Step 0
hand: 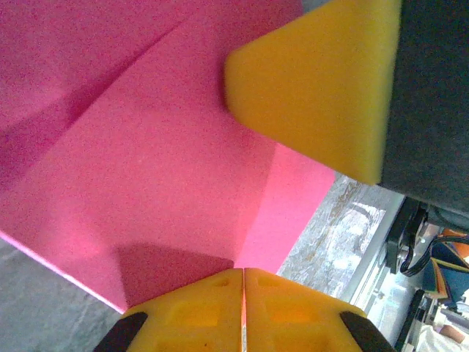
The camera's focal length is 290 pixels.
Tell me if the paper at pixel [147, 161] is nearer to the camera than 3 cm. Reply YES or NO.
NO.

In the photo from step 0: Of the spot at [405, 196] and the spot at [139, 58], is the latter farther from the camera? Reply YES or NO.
NO.

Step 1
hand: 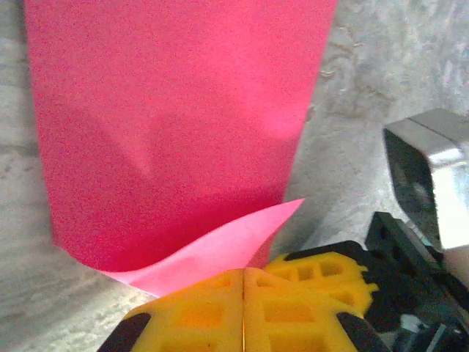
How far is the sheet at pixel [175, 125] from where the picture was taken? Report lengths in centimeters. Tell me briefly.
Looks like 8.3 cm.

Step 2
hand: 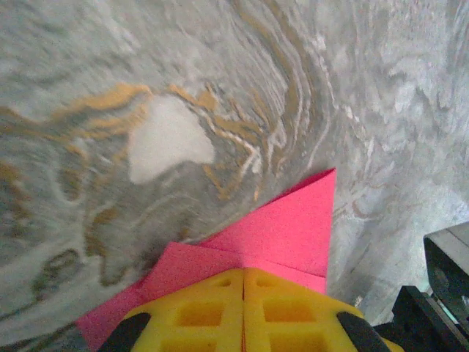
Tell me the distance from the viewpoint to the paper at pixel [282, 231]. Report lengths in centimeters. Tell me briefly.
Looks like 10.0 cm.

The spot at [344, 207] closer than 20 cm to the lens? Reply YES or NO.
YES.

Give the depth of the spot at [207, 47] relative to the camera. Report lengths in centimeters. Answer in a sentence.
The spot at [207, 47] sits about 6.3 cm away.

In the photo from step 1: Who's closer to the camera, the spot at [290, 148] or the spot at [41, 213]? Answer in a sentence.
The spot at [41, 213] is closer.

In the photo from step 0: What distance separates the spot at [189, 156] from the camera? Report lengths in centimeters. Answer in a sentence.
The spot at [189, 156] sits about 7.0 cm away.

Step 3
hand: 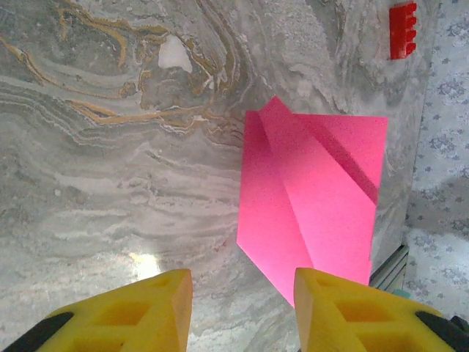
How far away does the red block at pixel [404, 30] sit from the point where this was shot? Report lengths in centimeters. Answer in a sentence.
That's 36.5 cm.

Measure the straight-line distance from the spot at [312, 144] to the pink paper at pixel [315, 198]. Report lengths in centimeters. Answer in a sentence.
I get 3.5 cm.

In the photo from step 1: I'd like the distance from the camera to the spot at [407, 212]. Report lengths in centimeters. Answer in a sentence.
It's roughly 12.5 cm from the lens.

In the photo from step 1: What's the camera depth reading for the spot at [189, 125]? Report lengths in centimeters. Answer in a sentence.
The camera is 8.6 cm from the spot at [189, 125].

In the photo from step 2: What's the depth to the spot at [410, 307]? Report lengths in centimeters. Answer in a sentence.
I'd estimate 17.3 cm.

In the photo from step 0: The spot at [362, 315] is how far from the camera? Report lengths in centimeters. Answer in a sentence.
It's about 6.3 cm away.

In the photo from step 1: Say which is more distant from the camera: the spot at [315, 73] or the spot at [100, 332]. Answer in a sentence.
The spot at [315, 73] is farther.

